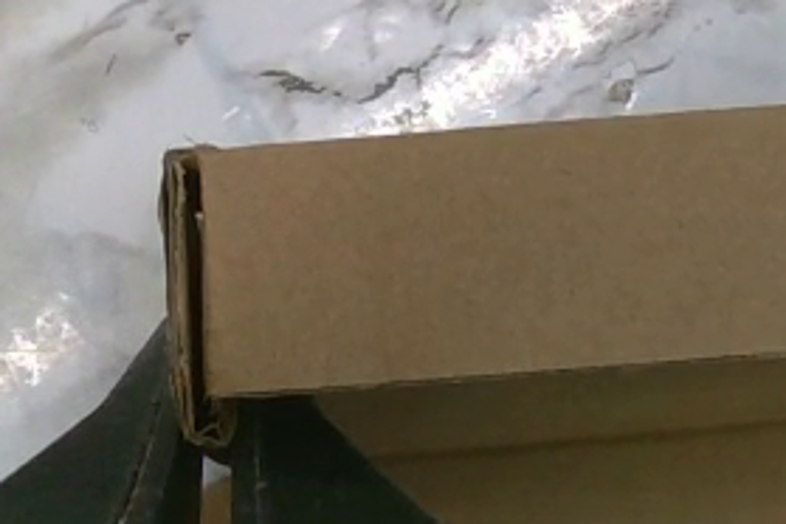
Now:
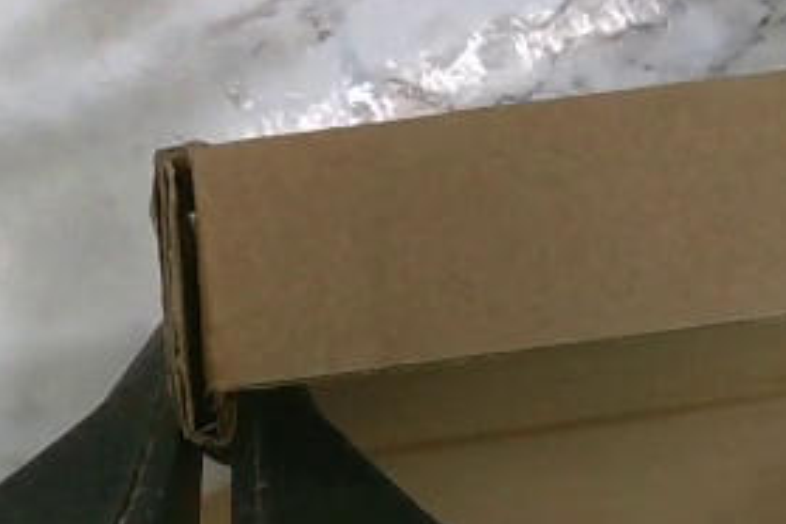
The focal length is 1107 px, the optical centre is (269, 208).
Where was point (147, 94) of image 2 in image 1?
out of view
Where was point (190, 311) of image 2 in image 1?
on the gripper
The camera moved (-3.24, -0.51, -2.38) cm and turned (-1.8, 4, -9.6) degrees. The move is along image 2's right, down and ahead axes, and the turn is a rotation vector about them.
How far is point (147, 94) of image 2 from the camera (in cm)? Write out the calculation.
Match in image 1: out of view, so can't triangulate
Depth ≈ 20.1 cm
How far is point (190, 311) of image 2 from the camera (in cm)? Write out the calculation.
Match in image 1: it moves with the camera, so can't triangulate
Depth ≈ 10.0 cm
